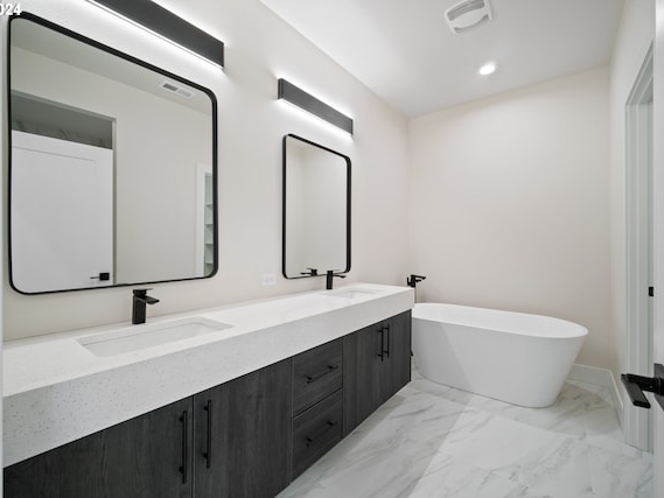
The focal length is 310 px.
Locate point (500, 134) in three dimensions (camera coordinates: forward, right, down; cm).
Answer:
(315, 173, -117)

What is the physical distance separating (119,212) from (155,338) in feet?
1.95

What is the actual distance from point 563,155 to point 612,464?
244cm

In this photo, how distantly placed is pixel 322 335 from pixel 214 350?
23.8 inches

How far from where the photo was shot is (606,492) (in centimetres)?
156

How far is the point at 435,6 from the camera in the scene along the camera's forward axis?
6.61 ft

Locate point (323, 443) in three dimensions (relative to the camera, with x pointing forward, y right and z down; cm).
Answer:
(165, -4, 102)

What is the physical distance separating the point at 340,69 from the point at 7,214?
2437 mm

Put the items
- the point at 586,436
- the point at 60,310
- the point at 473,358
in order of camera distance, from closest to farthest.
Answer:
1. the point at 60,310
2. the point at 586,436
3. the point at 473,358

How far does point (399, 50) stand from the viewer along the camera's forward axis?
2.48m

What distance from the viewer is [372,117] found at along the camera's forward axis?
3.15 metres

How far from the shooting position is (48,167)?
4.16 ft

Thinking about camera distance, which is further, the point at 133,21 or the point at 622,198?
the point at 622,198

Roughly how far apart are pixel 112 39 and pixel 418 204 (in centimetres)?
306

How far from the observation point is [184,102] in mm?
1697

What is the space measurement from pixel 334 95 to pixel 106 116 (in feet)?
5.76

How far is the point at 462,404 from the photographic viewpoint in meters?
2.43

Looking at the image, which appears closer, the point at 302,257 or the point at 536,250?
the point at 302,257

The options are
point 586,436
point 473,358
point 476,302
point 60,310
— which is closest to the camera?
point 60,310

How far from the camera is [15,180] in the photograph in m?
1.21

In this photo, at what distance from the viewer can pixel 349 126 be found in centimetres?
278

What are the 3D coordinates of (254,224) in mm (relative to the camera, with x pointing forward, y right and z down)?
(2029, -490, -157)

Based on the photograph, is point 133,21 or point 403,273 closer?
point 133,21
